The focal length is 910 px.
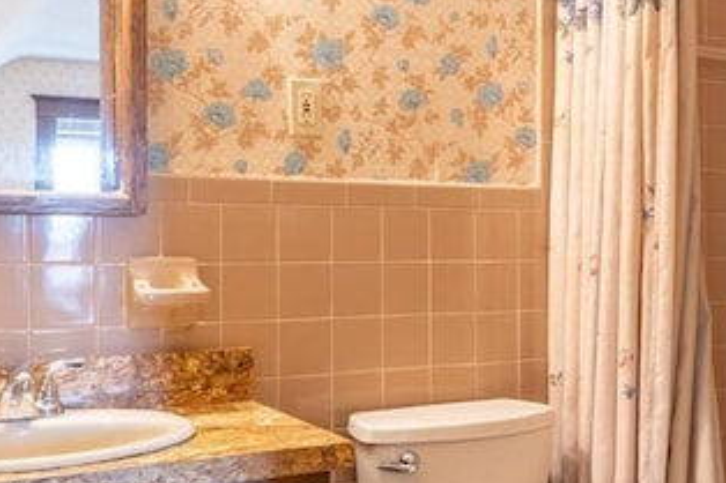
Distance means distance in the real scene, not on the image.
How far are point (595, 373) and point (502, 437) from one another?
0.25 m

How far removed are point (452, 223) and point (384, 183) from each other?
178 millimetres

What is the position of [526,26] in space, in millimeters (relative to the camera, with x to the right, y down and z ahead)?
(374, -491, 2069)

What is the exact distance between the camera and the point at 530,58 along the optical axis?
6.80 ft

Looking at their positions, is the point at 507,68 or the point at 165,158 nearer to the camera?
the point at 165,158

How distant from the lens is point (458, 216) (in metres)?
1.98

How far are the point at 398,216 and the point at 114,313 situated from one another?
0.60m

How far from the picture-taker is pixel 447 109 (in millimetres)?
1989

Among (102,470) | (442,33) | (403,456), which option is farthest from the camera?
(442,33)

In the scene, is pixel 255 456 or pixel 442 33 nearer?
pixel 255 456

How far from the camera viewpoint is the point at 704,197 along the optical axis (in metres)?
2.26

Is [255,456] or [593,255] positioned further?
[593,255]

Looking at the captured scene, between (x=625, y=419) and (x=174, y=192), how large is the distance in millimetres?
969

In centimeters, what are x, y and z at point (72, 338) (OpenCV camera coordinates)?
(-50, 17, 167)

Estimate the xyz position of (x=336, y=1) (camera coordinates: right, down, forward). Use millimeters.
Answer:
(-50, -488, 1887)

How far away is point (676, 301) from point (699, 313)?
0.23 ft

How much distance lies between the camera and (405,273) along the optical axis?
1.93m

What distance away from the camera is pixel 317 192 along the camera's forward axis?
73.1 inches

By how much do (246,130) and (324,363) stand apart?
1.60 feet

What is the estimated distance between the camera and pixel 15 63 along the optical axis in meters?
1.64

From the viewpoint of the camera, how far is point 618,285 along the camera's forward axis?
1770 millimetres

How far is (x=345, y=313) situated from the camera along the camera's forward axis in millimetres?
1879

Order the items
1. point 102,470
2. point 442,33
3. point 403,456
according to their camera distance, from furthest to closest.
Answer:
point 442,33, point 403,456, point 102,470
